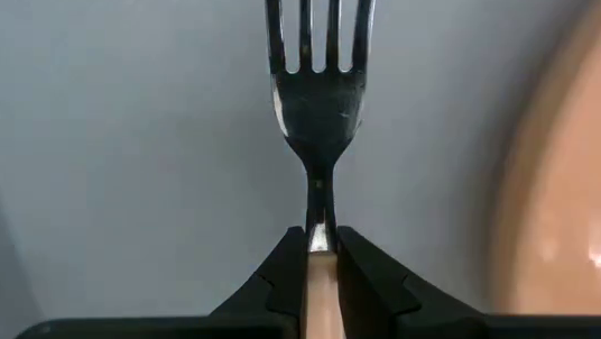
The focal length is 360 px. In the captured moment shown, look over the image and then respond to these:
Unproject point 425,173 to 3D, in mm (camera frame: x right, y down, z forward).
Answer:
(46, 2, 135)

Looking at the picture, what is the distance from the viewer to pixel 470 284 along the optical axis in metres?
0.155

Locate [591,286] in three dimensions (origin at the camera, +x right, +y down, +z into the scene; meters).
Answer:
(0.133, 0.054, 0.167)

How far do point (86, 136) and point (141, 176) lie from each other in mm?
18

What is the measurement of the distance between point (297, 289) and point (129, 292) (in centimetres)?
7.3

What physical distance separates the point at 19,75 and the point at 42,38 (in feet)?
0.037

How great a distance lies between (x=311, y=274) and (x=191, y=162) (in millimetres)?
49

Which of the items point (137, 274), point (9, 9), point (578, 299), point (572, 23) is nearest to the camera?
point (9, 9)

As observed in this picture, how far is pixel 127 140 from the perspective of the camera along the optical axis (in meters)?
0.103

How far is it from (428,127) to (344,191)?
0.038 metres

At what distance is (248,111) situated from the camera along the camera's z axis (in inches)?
4.36

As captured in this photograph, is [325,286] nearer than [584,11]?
Yes

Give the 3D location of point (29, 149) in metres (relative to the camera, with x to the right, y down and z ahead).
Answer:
(-0.074, -0.005, 0.096)

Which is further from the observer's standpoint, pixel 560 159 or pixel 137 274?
pixel 560 159

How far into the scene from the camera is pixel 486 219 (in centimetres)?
14.8

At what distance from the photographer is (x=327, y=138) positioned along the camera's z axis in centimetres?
9.4

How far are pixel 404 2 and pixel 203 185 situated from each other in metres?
0.085

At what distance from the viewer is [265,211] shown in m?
0.120

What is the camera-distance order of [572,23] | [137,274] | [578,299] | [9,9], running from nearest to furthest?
[9,9]
[137,274]
[572,23]
[578,299]

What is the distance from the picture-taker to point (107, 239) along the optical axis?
10.8 centimetres

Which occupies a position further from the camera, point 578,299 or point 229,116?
point 578,299

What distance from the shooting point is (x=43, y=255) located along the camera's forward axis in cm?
10.4

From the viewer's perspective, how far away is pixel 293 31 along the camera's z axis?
0.350 feet
